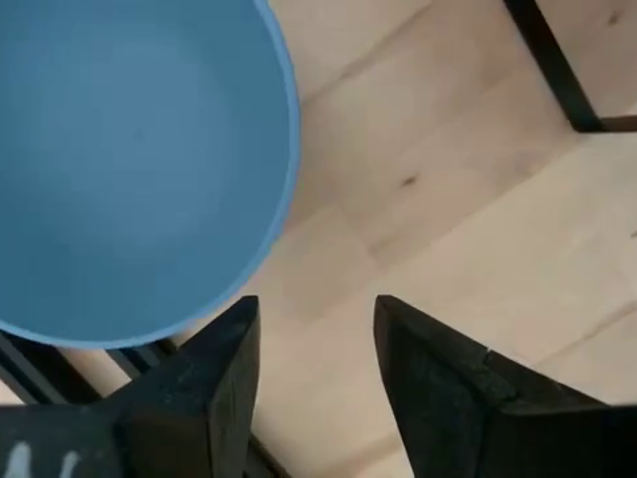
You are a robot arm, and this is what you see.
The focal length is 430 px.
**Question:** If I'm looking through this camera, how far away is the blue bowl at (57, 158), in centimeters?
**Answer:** About 20.0 centimeters.

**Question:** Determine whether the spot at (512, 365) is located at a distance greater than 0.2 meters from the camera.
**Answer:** no

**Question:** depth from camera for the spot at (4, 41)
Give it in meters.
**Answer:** It's 0.182 meters away.

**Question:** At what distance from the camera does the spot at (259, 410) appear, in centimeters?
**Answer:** It's about 24.4 centimeters away.

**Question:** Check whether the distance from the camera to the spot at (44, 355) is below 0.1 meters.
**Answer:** no

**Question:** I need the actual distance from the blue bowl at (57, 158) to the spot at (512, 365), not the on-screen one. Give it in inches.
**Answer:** Close to 8.4 inches.

